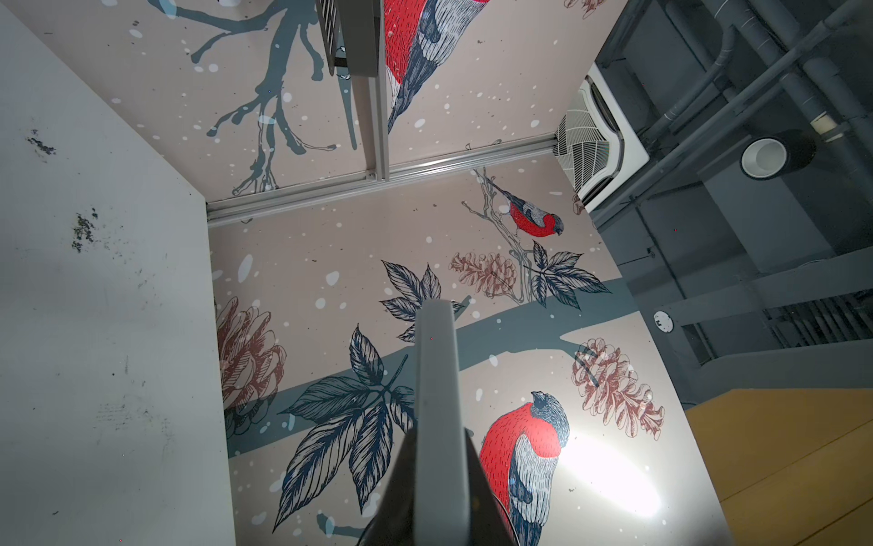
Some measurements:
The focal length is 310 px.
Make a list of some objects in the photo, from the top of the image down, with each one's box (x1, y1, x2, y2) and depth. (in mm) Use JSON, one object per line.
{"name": "gray pipe", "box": [644, 26, 736, 142], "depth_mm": 1495}
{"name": "black cylindrical ceiling light", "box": [740, 130, 816, 180], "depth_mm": 1275}
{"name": "white panel", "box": [705, 161, 834, 273], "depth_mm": 1545}
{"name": "yellow wooden panel", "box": [686, 389, 873, 500], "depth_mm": 1130}

